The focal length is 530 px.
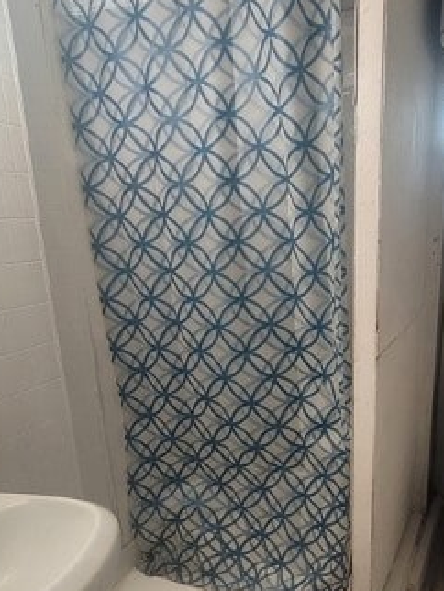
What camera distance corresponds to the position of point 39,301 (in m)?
1.56

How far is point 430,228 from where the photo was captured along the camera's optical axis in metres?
1.98

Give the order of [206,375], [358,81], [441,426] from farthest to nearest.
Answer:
[441,426] → [206,375] → [358,81]

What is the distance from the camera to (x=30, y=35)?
161 cm

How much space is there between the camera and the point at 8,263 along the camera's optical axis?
58.3 inches

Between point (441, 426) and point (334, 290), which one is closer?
point (334, 290)

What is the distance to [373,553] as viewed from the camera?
149 cm

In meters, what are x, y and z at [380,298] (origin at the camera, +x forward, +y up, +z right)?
(1.38, -0.02, 0.43)

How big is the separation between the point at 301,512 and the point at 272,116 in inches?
44.3

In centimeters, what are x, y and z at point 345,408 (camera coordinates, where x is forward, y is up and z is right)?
(145, -34, 36)

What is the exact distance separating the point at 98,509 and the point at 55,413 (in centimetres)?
53

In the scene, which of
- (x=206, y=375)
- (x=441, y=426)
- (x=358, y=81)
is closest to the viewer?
(x=358, y=81)

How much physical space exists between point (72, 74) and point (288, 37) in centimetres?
61

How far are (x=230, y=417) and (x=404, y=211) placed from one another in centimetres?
80

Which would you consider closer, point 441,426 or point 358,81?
point 358,81

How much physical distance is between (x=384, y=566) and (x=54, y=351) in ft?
4.19

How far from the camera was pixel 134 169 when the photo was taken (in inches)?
63.4

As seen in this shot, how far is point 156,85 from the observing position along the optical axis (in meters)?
1.56

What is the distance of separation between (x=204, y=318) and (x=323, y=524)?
0.72 meters

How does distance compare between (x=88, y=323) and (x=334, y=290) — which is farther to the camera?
(x=88, y=323)

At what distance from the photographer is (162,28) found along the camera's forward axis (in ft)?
5.04

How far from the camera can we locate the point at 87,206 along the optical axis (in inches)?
66.8

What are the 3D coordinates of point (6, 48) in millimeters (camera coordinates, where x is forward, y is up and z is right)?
(1544, 562, -503)
